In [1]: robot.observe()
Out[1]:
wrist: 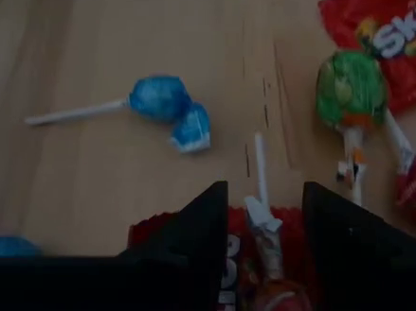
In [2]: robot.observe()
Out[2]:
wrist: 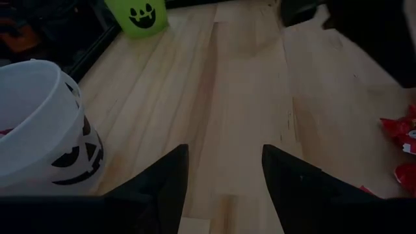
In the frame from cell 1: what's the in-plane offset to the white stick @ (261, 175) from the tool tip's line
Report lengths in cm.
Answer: That's 0.2 centimetres to the left and 0.2 centimetres up.
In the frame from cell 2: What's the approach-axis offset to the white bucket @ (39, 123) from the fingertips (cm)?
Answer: The white bucket @ (39, 123): 6.1 centimetres.
